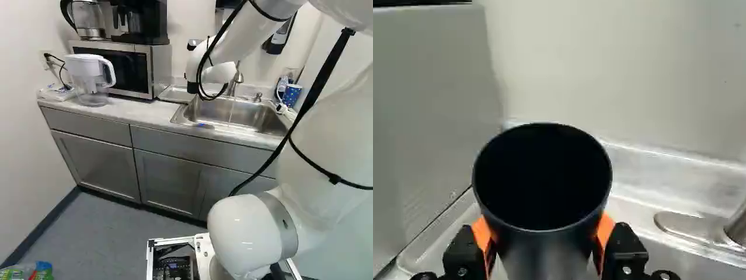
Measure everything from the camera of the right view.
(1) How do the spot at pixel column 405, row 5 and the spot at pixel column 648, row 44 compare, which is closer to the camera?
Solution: The spot at pixel column 405, row 5.
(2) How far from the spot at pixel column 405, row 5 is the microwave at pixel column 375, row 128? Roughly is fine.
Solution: ~16 cm.
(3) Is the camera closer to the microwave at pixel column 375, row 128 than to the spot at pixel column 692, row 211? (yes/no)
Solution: Yes.
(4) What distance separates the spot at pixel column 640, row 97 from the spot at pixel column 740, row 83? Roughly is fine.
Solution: ~15 cm.
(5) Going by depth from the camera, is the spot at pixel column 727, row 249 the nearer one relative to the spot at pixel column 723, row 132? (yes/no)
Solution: Yes.
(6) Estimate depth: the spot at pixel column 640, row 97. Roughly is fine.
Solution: ~45 cm.
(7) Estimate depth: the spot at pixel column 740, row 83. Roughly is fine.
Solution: ~39 cm.
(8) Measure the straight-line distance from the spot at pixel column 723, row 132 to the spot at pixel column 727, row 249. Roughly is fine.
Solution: ~20 cm.
